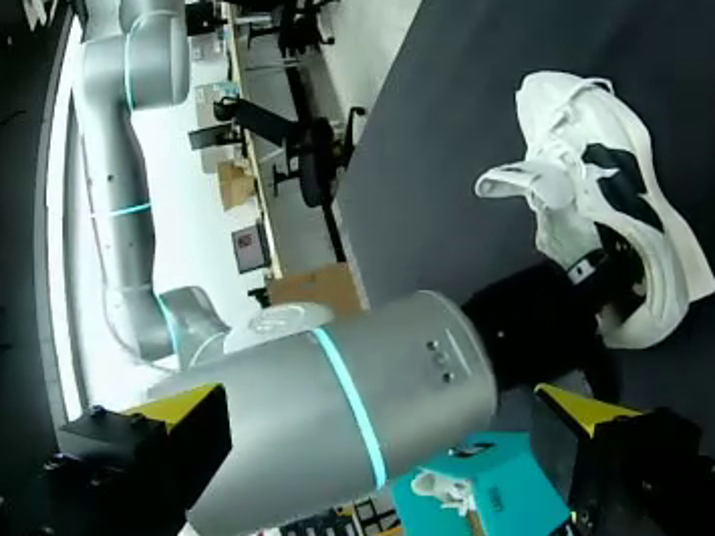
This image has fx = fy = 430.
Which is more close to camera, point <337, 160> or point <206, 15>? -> point <337, 160>
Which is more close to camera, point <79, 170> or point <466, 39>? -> point <466, 39>
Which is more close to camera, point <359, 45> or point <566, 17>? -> point <566, 17>
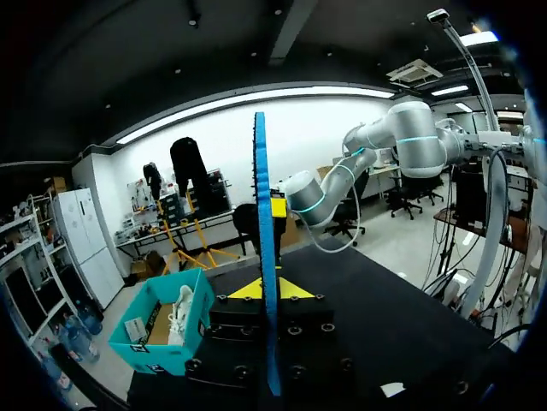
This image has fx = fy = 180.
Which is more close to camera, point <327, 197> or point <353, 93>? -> point <327, 197>
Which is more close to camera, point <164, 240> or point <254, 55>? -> point <254, 55>
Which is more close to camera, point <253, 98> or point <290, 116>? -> point <253, 98>
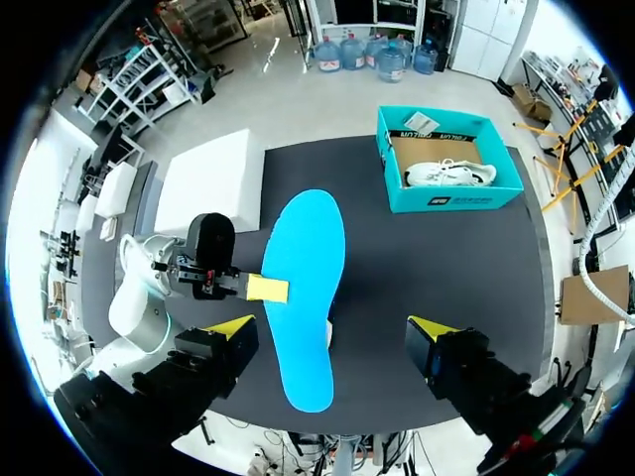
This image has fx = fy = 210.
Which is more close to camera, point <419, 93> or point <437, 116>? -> point <437, 116>
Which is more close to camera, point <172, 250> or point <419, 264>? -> point <172, 250>
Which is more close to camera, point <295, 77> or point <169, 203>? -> point <169, 203>
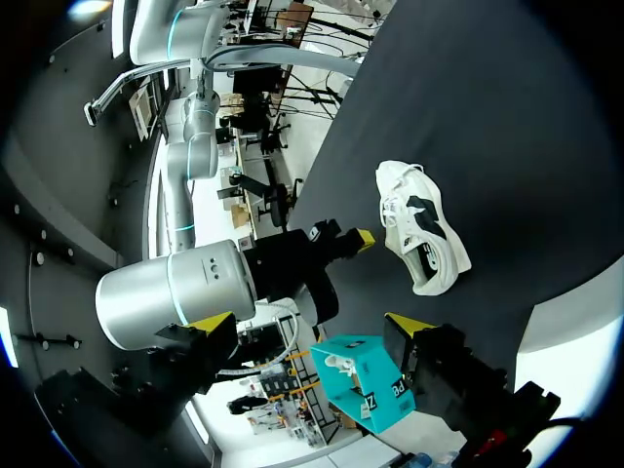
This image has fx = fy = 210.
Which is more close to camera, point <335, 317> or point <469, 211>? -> point <469, 211>
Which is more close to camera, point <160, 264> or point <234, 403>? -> point <160, 264>
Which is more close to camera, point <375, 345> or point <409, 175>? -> point <409, 175>
